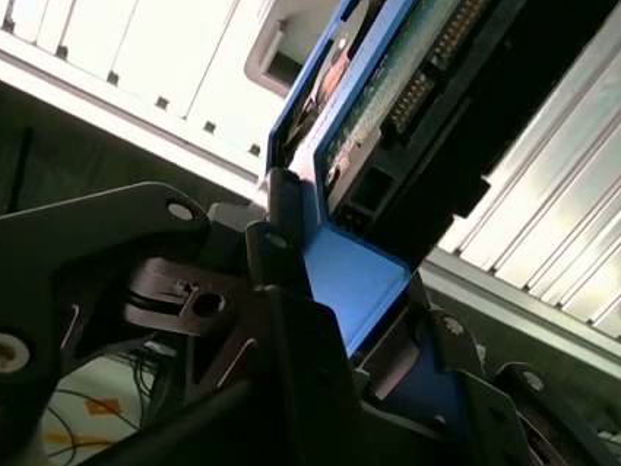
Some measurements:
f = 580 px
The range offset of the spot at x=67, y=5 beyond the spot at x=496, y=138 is 11.8 inches.
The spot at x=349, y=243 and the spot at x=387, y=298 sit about 0.7 inches from each other.
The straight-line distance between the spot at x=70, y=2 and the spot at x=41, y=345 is 16.3 inches.
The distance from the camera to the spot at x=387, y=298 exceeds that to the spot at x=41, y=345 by 2.5 inches.
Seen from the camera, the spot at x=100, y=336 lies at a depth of 4.0 inches.
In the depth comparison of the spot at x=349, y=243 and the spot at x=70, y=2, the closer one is the spot at x=349, y=243.
